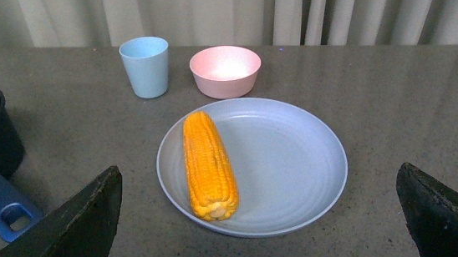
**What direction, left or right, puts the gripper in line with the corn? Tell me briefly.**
The answer is left.

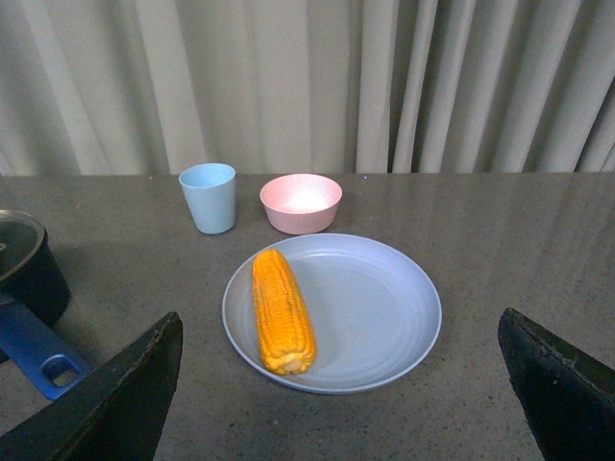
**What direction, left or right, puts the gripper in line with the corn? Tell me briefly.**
The answer is left.

